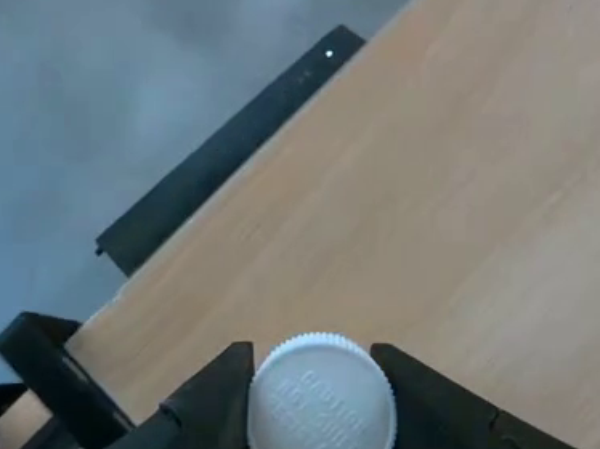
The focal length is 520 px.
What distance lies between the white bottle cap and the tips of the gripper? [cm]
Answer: 2 centimeters.
